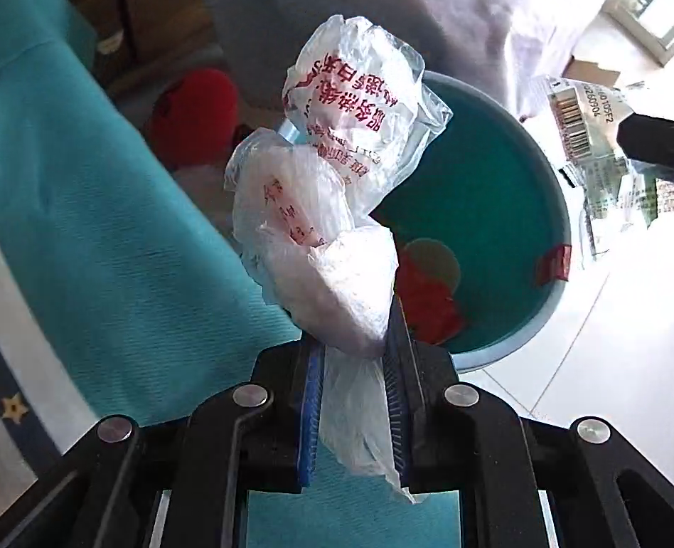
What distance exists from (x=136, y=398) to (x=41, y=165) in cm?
13.1

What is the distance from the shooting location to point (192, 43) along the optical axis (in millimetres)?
620

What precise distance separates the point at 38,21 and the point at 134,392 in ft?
0.853

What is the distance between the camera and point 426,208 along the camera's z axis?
18.01 inches

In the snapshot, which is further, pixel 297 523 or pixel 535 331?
pixel 535 331

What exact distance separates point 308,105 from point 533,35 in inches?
14.05

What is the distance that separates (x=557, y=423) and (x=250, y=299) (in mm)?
739

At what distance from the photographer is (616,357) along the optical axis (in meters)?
0.777

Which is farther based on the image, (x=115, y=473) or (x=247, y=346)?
(x=247, y=346)

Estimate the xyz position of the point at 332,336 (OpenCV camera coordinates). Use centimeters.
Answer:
(-0.1, 1.5, 10.5)

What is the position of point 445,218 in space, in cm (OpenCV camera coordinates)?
(11.5, -5.7, 45.0)

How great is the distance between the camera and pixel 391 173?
0.129m

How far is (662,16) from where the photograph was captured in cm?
110.7

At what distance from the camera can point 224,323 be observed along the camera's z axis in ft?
0.622

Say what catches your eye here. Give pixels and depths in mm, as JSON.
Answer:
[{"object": "teal-and-white tablecloth", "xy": [92, 226], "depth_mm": 189}, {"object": "teal bin", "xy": [505, 198], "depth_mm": 367}]

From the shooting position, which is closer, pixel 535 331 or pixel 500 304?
pixel 535 331

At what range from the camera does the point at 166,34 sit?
1.847 feet

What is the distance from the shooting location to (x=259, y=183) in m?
0.115
